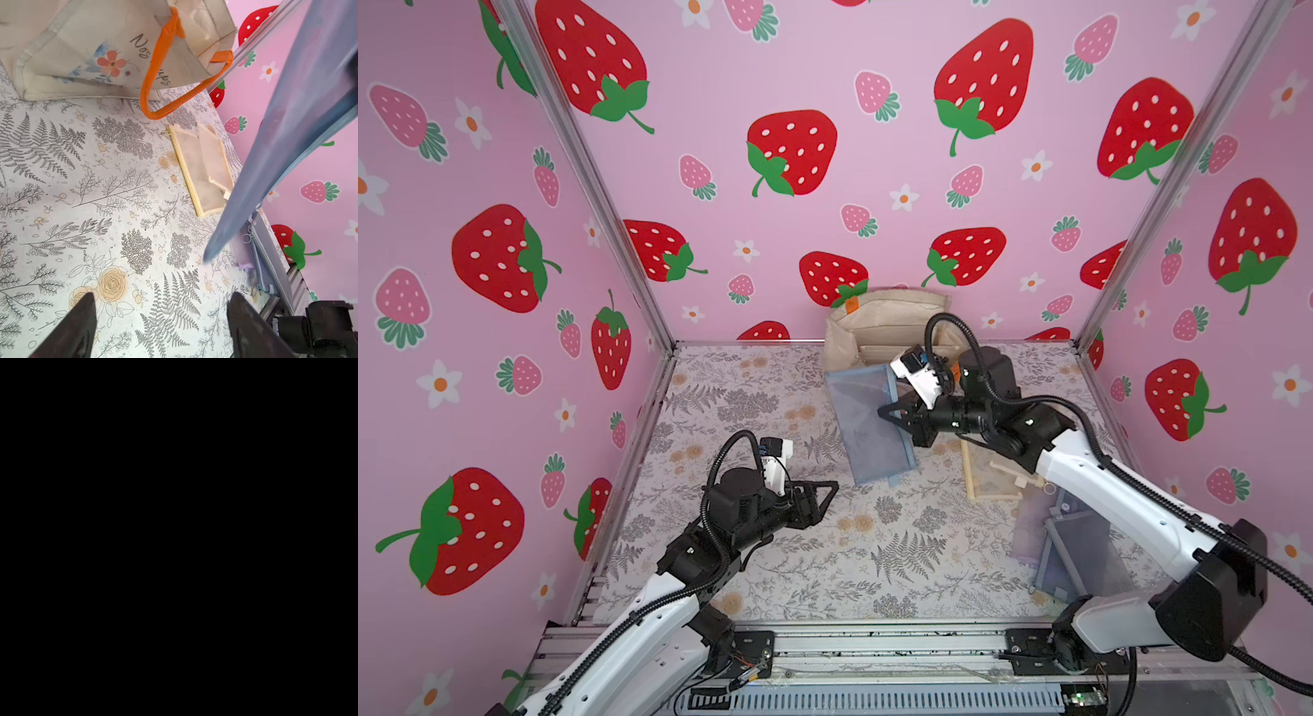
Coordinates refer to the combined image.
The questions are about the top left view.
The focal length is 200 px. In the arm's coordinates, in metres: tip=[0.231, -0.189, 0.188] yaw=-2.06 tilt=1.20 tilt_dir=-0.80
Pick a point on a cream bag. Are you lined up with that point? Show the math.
Cream bag: pixel (87, 47)
Where the gripper would land if lowered straight down: (59, 321)
Error right in the image ≈ -0.075 m (measured in the arm's xy plane; from this camera angle, the point appears right of the landing spot)
Error up in the image ≈ 0.272 m
Image right, in the arm's axes = (cos(yaw), sin(yaw)) = (cos(-2.06), sin(-2.06)) = (-0.470, -0.883)
Image up, in the arm's axes = (-sin(yaw), cos(yaw)) = (0.883, -0.470)
Move = error right · image right + error up · image up = -0.075 · (-0.470, -0.883) + 0.272 · (0.883, -0.470) = (0.275, -0.062) m
Goal = tip + move = (0.231, -0.189) + (0.275, -0.062) = (0.506, -0.251) m
Length of the move = √(0.275² + (-0.062)²) = 0.282 m
Lined up (within 0.02 m)? 0.282 ≥ 0.02, so no
